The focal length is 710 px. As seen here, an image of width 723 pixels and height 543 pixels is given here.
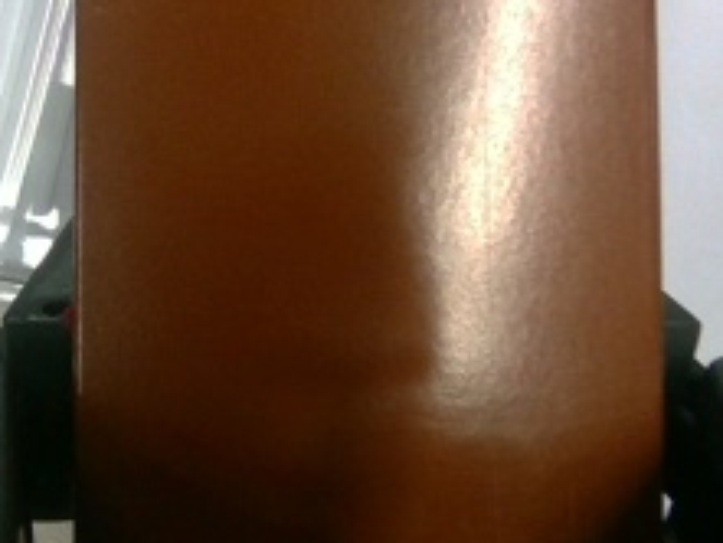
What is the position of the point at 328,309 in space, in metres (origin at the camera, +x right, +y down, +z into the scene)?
(-0.003, 0.004, 0.068)

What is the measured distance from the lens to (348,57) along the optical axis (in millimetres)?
67

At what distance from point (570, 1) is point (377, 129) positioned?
0.072 feet

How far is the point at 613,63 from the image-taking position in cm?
7.1

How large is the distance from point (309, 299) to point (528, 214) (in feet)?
0.07

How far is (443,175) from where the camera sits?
69 mm

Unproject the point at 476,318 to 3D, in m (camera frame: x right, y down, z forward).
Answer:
(0.010, 0.004, 0.070)

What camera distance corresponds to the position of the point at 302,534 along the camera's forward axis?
7.0cm

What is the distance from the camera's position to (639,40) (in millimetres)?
71

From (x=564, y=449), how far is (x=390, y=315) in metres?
0.02

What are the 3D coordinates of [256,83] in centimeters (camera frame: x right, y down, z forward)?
(-1.0, -1.8, 6.6)

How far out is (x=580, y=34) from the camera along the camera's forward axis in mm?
70

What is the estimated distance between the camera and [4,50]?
0.21 m

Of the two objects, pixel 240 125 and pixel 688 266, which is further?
pixel 688 266

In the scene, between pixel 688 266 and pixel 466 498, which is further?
pixel 688 266

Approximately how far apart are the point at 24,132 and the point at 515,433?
0.20 meters

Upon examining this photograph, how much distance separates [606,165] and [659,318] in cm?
1.6

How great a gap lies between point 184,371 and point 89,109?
0.03m

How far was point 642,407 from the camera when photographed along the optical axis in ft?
0.24

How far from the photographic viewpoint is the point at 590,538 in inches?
2.91

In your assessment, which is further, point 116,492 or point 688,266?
point 688,266
